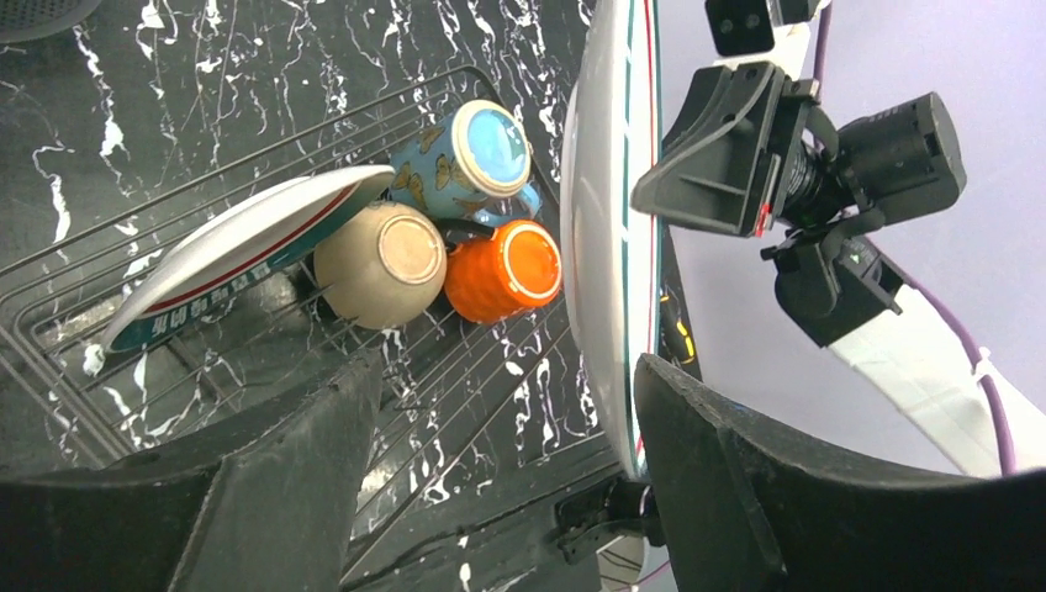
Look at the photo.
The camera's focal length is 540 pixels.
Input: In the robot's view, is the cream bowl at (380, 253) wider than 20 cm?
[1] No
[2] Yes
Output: [1]
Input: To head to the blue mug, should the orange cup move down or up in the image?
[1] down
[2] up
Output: [2]
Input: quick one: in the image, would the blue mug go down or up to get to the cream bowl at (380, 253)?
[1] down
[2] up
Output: [1]
